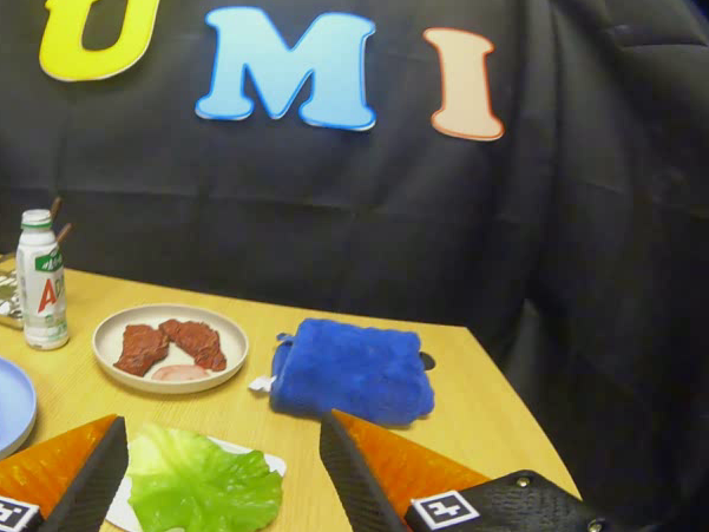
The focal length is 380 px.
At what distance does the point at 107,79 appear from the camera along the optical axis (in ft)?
1.57

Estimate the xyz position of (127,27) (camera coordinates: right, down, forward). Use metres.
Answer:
(-0.340, -0.478, 0.436)

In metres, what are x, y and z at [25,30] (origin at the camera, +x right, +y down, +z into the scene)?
(-0.560, -0.535, 0.365)

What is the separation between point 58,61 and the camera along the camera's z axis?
0.43m

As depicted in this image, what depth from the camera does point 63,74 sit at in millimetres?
445

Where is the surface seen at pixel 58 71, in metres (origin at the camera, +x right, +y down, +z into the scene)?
(-0.495, -0.419, 0.439)

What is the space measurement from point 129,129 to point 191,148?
0.12 metres

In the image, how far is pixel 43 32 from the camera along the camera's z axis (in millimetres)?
386

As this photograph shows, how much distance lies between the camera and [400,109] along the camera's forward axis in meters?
0.59

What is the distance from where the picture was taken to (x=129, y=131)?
534 millimetres

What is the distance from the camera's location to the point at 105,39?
1.433 feet

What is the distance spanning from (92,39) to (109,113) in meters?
0.18

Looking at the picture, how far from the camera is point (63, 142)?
1.682ft

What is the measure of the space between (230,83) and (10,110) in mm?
466

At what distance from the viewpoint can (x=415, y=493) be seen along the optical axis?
0.08 meters
